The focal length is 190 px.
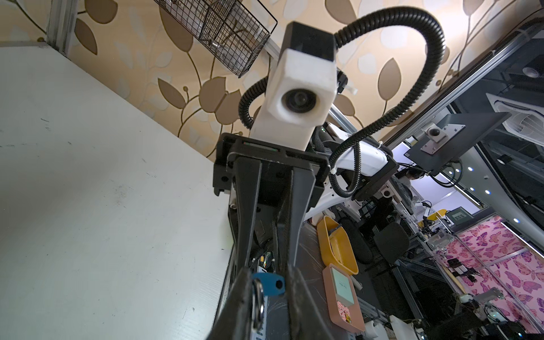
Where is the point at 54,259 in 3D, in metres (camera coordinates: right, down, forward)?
(-0.340, 0.132, 0.296)

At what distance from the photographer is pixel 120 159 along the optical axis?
1.547 ft

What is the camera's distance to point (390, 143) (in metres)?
0.675

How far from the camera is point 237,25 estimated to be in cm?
52.8

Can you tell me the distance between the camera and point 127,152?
49.7 centimetres

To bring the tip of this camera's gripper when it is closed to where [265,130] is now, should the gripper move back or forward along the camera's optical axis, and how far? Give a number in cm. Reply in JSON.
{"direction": "forward", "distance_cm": 6.1}

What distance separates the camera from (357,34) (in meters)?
0.109

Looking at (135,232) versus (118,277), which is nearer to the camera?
(118,277)

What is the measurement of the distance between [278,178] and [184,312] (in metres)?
0.366

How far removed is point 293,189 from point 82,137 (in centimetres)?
55.7

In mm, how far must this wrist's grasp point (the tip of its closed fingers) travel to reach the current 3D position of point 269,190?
86

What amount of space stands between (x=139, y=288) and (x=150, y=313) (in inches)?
1.81

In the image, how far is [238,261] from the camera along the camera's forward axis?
0.112 m

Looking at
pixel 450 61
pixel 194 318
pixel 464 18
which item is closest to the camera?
pixel 194 318

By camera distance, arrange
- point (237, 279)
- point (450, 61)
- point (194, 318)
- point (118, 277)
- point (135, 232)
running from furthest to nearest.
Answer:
point (450, 61)
point (135, 232)
point (194, 318)
point (118, 277)
point (237, 279)

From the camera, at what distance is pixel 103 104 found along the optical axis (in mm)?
541

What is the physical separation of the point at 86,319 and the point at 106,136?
38.2 centimetres

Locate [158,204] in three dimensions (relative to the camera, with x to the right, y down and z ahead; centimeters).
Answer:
(-27.8, 8.1, 46.4)

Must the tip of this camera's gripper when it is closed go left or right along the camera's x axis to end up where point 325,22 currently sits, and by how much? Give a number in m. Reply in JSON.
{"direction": "right", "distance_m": 0.154}

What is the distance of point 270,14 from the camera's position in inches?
20.47

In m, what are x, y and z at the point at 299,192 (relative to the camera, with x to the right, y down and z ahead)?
(0.021, 0.016, 0.142)

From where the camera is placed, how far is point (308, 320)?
6.2 centimetres

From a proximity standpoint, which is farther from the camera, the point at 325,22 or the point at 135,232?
the point at 325,22

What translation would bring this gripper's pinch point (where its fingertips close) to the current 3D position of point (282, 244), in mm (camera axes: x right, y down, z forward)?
(8, -4, 35)

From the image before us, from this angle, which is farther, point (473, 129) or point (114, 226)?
point (473, 129)

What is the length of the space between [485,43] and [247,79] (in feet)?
2.307

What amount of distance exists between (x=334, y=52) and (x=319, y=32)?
0.048 ft
